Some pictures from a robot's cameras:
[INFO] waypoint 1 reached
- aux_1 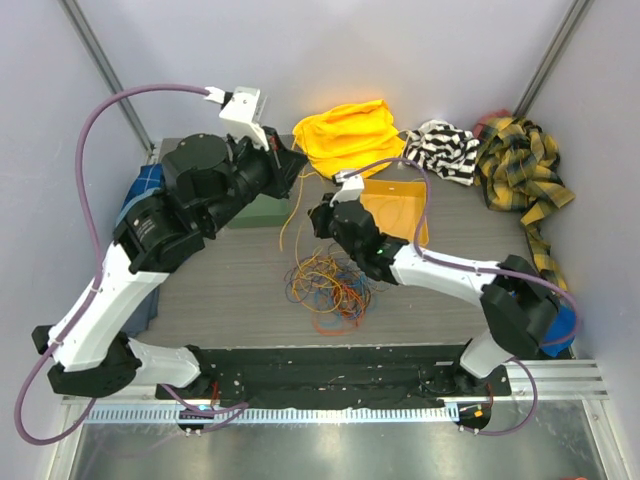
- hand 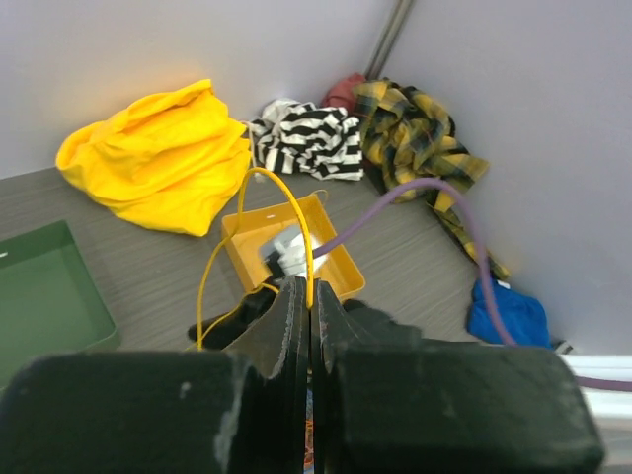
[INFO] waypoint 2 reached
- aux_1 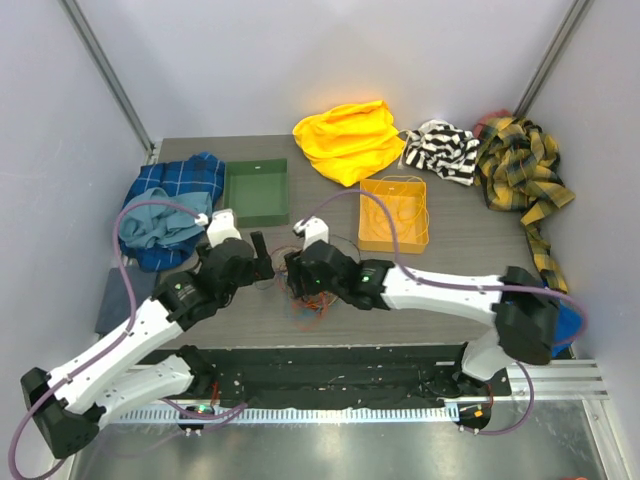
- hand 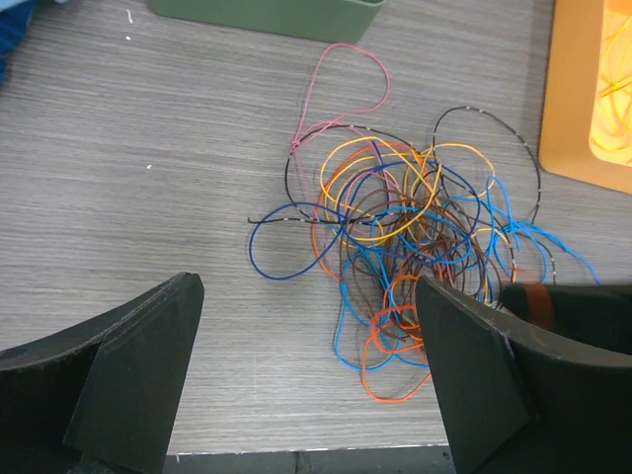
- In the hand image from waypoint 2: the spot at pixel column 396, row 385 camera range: 13.1 inches
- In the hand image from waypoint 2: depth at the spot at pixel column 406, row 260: 13.3 inches
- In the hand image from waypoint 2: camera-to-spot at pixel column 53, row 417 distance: 2.6 inches
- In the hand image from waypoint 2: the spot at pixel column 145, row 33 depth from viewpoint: 11.8 inches
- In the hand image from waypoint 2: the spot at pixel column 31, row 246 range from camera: 10.8 inches
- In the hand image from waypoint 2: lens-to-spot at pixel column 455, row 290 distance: 4.8 inches
